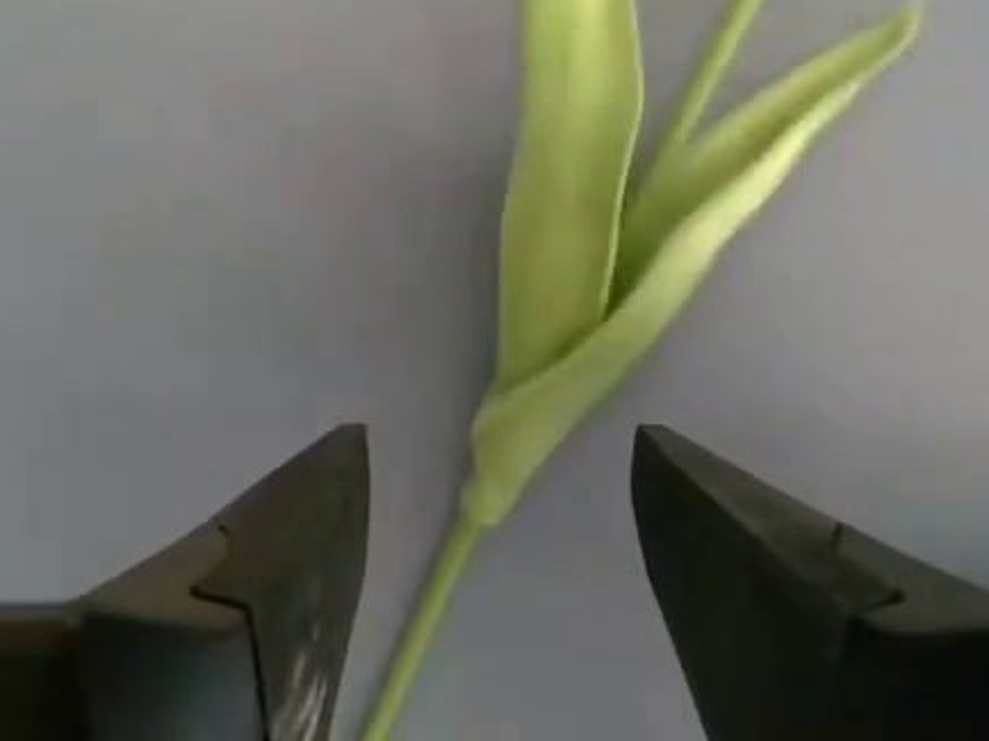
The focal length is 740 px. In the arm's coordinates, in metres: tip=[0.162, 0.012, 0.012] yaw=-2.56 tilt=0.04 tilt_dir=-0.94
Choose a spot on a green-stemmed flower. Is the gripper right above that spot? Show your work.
Green-stemmed flower: pixel (575, 308)
Going straight down, the gripper lands at: (497, 408)
Offset right in the image ≈ 0.012 m
Offset up in the image ≈ 0.018 m
Image right, in the arm's axes = (cos(yaw), sin(yaw)) = (cos(-2.56), sin(-2.56)) = (-0.836, -0.549)
Image up, in the arm's axes = (-sin(yaw), cos(yaw)) = (0.549, -0.836)
Move = offset right × image right + offset up × image up = 0.012 × (-0.836, -0.549) + 0.018 × (0.549, -0.836) = (0.000, -0.022) m
Target = tip + move = (0.162, 0.012) + (0.000, -0.022) = (0.162, -0.010) m
Length of the move = √(0.000² + (-0.022)²) = 0.022 m
Lined up (within 0.02 m)? 0.022 ≥ 0.02, so no
